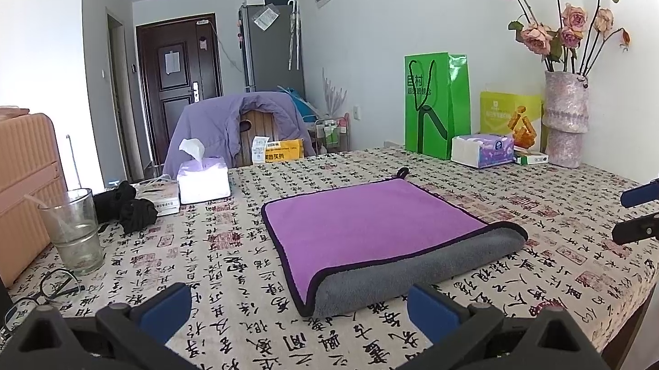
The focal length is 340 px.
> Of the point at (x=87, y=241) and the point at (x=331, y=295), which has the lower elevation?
point at (x=331, y=295)
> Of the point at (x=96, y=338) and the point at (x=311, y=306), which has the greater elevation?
point at (x=96, y=338)
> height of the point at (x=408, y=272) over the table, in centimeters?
1.8
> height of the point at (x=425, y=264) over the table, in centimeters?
1.9
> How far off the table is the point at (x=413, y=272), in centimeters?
1.7
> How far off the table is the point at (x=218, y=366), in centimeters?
0.0
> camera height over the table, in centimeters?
20.7
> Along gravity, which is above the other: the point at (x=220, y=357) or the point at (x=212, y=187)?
point at (x=212, y=187)
